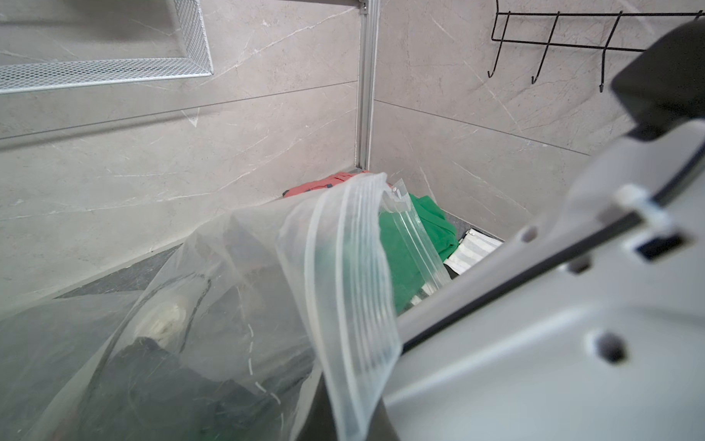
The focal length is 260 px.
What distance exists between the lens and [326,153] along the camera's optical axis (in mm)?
750

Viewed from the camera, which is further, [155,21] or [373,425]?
[155,21]

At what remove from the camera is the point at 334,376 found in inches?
2.89

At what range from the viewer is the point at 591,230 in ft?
0.223

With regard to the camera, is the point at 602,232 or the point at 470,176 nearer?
the point at 602,232

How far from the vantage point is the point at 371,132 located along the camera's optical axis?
79.3 cm

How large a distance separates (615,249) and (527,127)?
577mm

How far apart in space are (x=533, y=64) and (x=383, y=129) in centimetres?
37.7

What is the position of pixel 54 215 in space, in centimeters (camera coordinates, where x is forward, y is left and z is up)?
(39.1, 46.4, 0.7)

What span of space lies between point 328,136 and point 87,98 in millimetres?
489

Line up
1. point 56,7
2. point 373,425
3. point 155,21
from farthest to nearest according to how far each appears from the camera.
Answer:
point 155,21, point 56,7, point 373,425

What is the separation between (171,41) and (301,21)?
0.868ft

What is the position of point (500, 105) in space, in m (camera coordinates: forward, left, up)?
(0.542, -0.311, 0.228)

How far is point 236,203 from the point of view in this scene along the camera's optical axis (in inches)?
23.75

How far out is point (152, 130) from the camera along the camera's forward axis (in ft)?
1.430

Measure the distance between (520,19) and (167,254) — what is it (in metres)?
0.776

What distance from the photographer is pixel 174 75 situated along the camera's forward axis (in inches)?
13.17

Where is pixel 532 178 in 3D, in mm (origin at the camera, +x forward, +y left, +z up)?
(551, -380, 84)

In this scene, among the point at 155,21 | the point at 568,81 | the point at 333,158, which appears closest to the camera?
the point at 155,21

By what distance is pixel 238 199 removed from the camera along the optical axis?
1.980 feet

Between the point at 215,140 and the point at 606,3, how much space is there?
70.2 centimetres

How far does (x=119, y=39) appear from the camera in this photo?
35.9 cm

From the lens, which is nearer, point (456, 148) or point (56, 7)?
point (56, 7)
